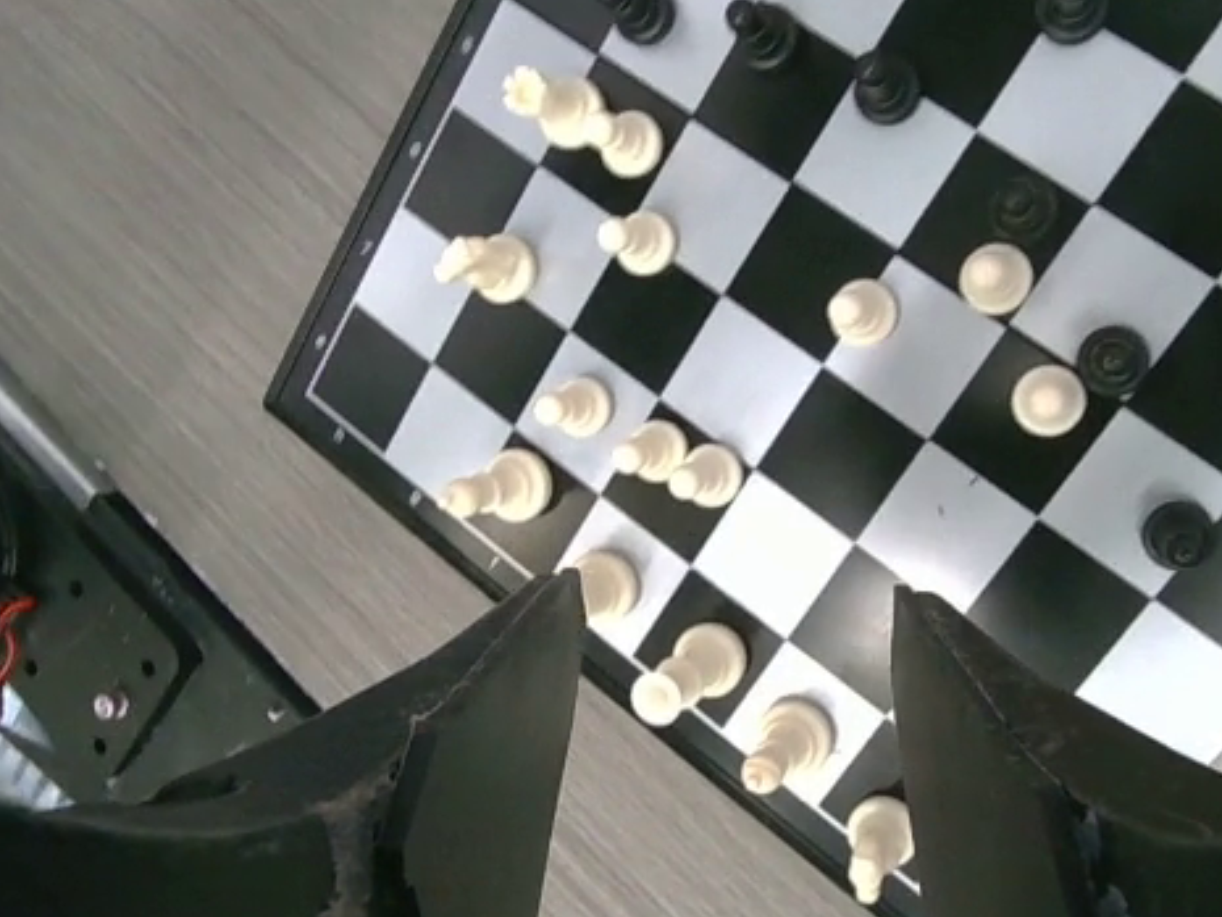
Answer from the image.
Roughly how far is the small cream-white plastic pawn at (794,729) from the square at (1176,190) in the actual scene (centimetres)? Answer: 15
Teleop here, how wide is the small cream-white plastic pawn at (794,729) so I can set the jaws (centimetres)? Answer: 2
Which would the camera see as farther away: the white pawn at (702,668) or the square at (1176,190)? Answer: white pawn
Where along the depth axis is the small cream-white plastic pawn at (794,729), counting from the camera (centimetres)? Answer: 25
